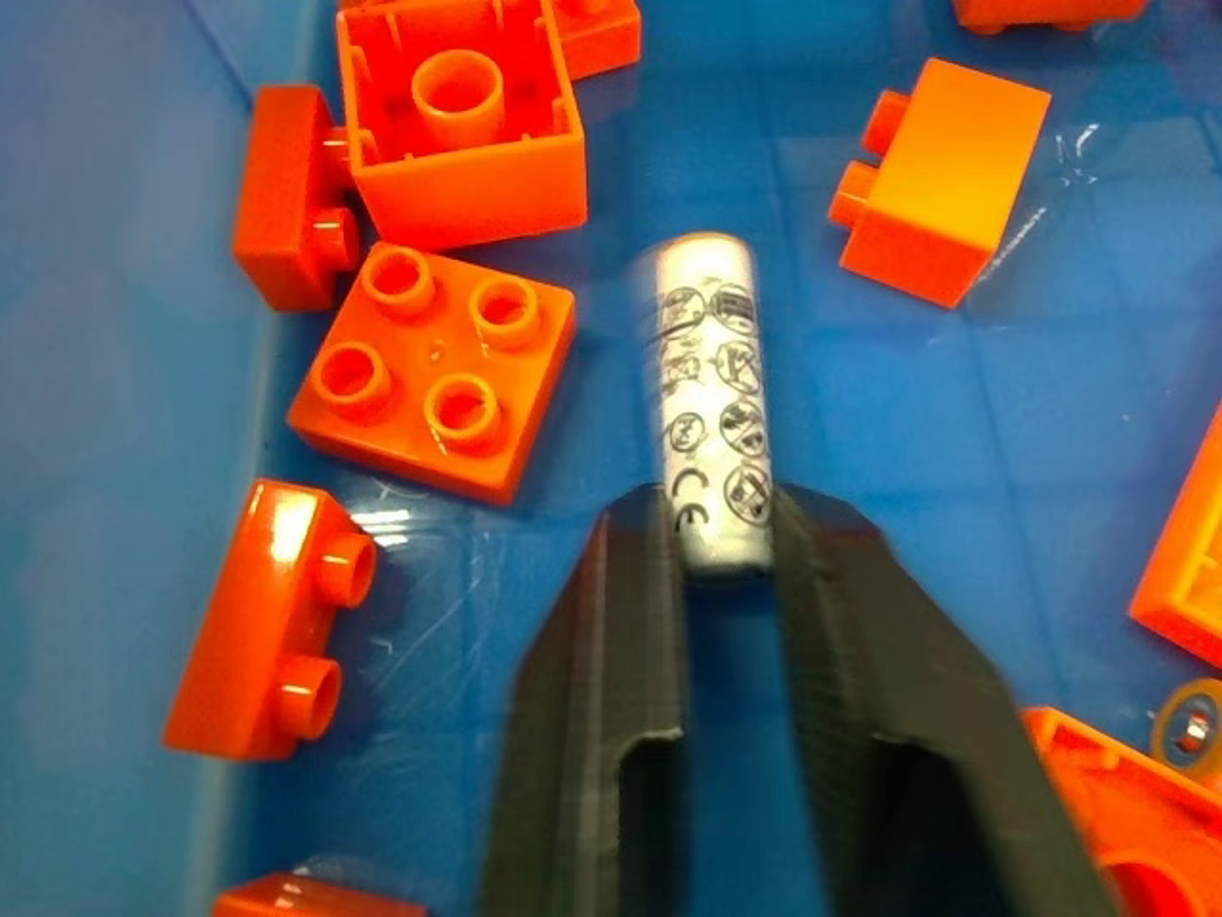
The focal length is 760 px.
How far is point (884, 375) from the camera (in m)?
0.117
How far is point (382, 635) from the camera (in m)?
0.102
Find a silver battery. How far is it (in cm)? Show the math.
Pixel: (711, 409)
Edges: (659, 408), (764, 399)
Span in pixels = √((764 − 659)² + (408 − 399)²) = 105 px
Real span ≈ 1.5 cm
Distance from the camera = focal length × real span / span in pixels = 760 × 1.5 / 105 = 10.9 cm
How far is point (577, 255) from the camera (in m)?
0.123
